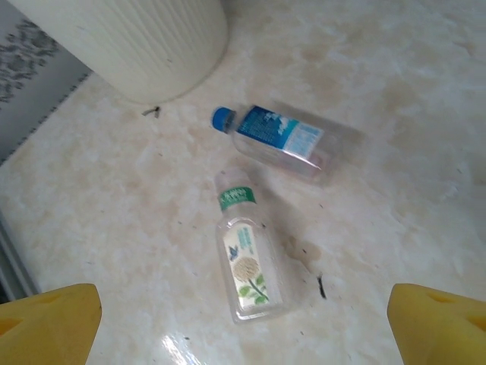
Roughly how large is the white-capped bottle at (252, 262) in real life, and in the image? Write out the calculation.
Physical size: about 15.7 cm
Edge pixels: (233, 168), (263, 316)
Apparent size = sqrt((263 - 233)^2 + (316 - 168)^2) = 151 px
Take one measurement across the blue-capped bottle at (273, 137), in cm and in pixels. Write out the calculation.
Physical size: about 5.9 cm
Edge pixels: (264, 162), (283, 115)
Apparent size = sqrt((283 - 264)^2 + (162 - 115)^2) = 51 px
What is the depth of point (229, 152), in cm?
39.9
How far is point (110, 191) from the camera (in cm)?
44.0
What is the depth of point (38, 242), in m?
0.448
